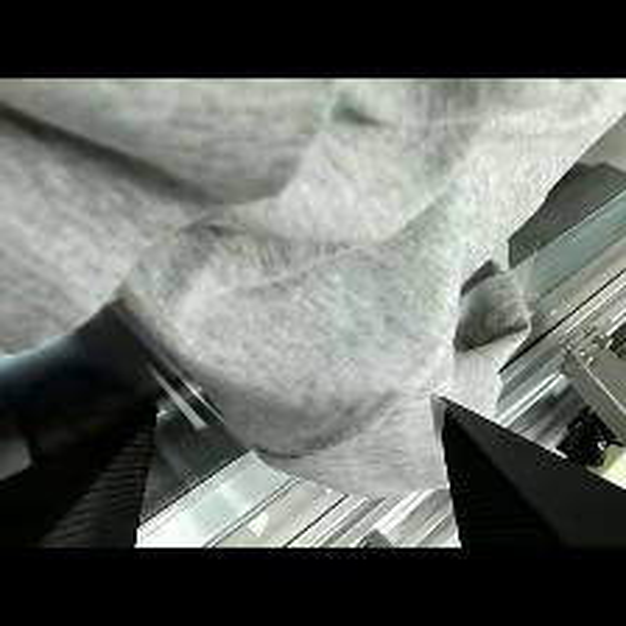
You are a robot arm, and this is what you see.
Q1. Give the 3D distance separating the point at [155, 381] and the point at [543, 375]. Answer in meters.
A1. About 0.275 m apart.

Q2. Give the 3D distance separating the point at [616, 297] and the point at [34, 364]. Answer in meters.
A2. About 0.376 m apart.

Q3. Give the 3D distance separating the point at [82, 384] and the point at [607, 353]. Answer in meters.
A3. About 0.326 m apart.

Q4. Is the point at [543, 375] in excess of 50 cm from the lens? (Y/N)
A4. N

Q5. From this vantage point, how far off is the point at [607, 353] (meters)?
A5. It's roughly 0.383 m from the lens.

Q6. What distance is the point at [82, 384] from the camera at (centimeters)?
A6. That's 14.9 cm.

